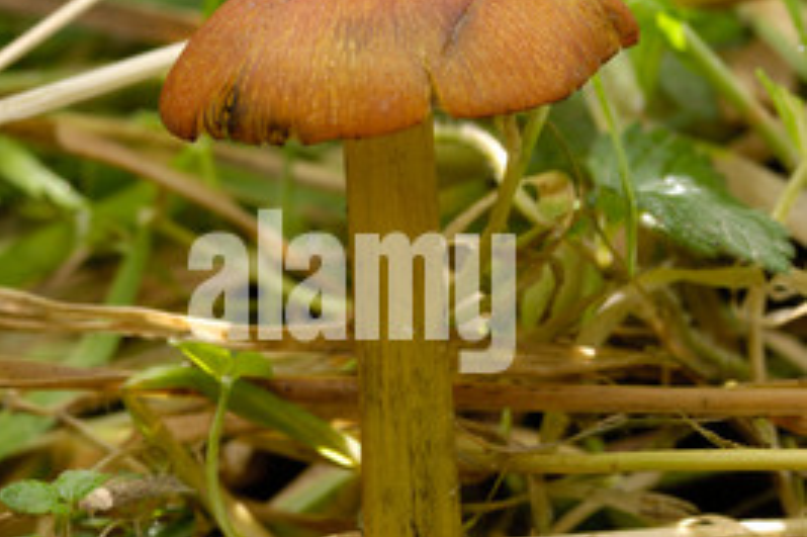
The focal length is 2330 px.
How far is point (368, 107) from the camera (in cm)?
19.4
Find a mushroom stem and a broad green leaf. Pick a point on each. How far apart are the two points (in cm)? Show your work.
Mushroom stem: pixel (408, 435), depth ≈ 22.2 cm
Broad green leaf: pixel (690, 198), depth ≈ 24.0 cm
Offset across the image ≈ 3.8 cm
Depth offset = 24.0 − 22.2 = 1.8 cm
Distance = √(offset across the image² + depth offset²) = √(3.8² + 1.8²) = 4.2 cm
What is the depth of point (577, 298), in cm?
25.1
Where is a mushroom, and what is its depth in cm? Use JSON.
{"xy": [380, 95], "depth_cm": 19.4}
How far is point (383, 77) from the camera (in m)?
0.19
